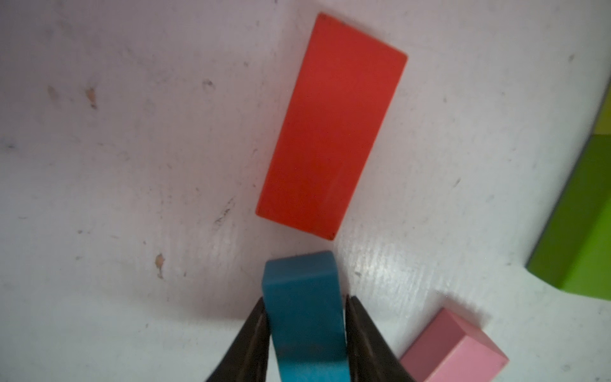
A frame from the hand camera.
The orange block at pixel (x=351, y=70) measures 0.029 metres across.
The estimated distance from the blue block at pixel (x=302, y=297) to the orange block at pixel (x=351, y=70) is 0.076 metres.
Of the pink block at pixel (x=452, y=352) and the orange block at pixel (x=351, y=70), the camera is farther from the pink block.
